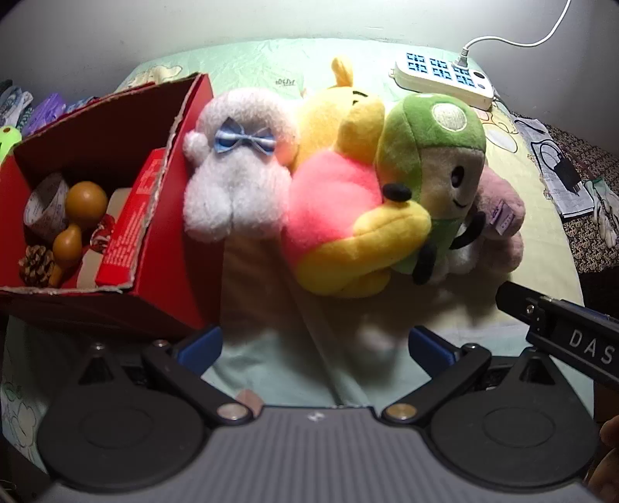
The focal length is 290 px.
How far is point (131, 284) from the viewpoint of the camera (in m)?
0.11

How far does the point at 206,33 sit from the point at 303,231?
0.56 m

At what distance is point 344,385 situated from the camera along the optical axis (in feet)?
0.69

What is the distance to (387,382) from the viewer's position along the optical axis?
0.699 feet

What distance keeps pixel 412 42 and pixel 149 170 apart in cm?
57.0

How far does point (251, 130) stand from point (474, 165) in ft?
0.48

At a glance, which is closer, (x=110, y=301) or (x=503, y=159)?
(x=110, y=301)

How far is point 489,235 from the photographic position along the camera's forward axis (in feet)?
0.66

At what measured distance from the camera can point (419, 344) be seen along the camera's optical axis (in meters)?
0.12

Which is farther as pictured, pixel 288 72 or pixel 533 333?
pixel 288 72

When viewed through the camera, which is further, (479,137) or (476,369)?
(479,137)

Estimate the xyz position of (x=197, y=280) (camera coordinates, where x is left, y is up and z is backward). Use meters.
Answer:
(0.084, -0.016, -0.188)

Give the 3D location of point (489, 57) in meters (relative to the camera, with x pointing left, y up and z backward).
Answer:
(-0.391, 0.458, -0.450)

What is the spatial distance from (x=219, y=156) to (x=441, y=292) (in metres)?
0.21

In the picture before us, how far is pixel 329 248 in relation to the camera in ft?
0.52

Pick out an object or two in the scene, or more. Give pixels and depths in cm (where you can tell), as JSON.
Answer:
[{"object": "red cardboard box", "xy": [162, 247], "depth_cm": 14.0}, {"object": "white power strip", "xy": [444, 79], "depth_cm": 34.9}, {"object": "pink shirt", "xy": [340, 209], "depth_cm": 15.9}, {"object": "mauve bear", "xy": [499, 216], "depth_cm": 18.3}, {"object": "pine cone", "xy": [36, 265]}, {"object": "blue bow", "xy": [241, 139], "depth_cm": 17.1}]

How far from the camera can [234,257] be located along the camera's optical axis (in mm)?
257

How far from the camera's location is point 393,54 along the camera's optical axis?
1.415 feet
